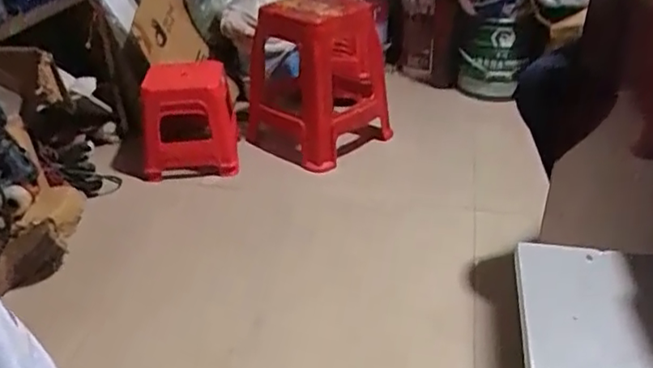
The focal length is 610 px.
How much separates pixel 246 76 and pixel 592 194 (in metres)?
1.183

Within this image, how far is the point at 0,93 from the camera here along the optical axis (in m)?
1.481

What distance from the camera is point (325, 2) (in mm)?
1665

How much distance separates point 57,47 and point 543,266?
1.707m

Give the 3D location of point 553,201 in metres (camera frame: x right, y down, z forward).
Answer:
(0.482, 0.037, 1.295)

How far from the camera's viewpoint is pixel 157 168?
1.800 m

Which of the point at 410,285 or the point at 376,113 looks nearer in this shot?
the point at 410,285

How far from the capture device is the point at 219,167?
1.786m

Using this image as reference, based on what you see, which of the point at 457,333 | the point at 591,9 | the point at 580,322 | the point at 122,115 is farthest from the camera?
the point at 122,115

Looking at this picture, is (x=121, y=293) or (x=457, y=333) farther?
(x=121, y=293)

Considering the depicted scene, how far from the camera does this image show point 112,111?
1922mm

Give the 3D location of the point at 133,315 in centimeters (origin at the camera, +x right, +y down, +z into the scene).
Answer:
(-53.0, 36.1, 167.3)

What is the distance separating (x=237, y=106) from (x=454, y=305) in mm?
1049

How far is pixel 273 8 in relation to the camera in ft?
6.159

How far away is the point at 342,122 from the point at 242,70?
386mm

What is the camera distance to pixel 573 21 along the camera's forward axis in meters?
2.399

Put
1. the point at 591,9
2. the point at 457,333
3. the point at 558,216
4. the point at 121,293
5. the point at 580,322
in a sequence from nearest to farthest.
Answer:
the point at 580,322
the point at 591,9
the point at 558,216
the point at 457,333
the point at 121,293

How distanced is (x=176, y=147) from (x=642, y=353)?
1.485 metres

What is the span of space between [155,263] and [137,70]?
0.586 m

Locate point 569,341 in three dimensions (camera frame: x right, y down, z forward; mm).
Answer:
(218, 141, 547)

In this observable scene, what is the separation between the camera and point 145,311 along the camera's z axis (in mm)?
1676

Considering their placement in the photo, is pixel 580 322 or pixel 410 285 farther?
pixel 410 285

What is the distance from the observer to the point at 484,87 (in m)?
2.487
